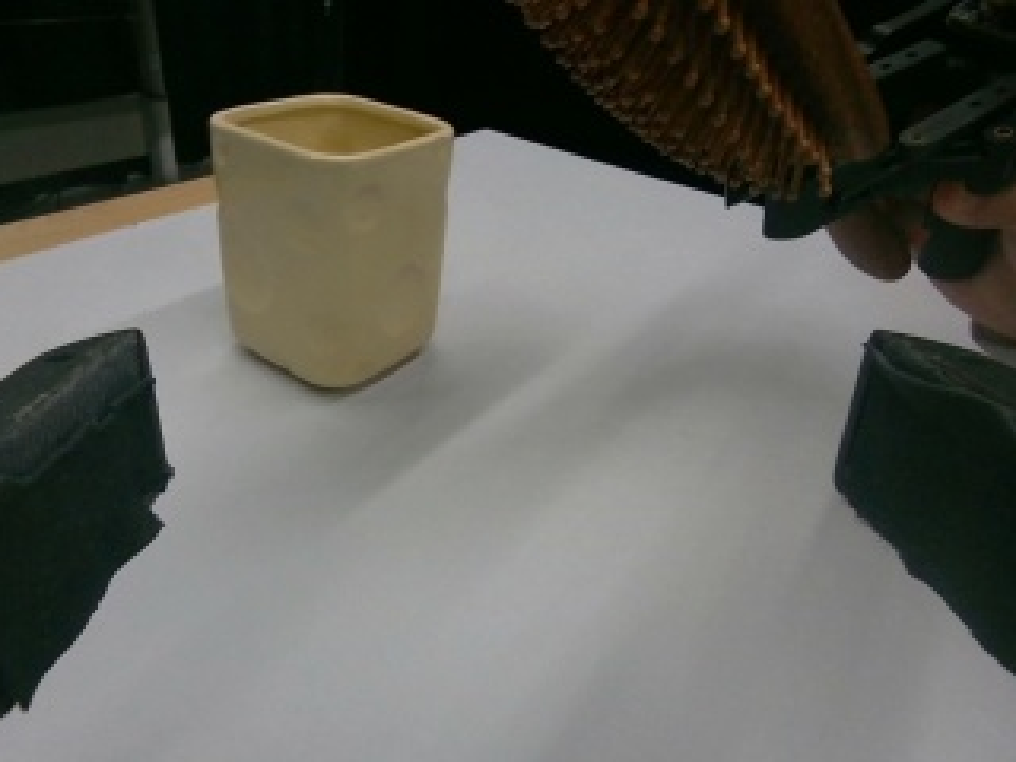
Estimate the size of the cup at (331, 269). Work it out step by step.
Actual size ≈ 13.9 cm
Edge pixels: (331, 96), (331, 385)
Size in the image = 385 - 96 = 289 px
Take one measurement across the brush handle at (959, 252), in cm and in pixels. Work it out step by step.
Actual size ≈ 2.3 cm
Edge pixels: (928, 244), (983, 259)
Size in the image = √((983 - 928)² + (259 - 244)²) = 57 px
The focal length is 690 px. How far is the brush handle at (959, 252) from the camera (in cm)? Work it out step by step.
Depth = focal length · actual size / size in the image = 690 · 2.3 / 57 = 27.8 cm
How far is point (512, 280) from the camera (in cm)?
43.5
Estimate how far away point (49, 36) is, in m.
1.78
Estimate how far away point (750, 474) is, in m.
0.30
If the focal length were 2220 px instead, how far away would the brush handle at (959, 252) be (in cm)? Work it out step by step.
Depth = focal length · actual size / size in the image = 2220 · 2.3 / 57 = 89.6 cm
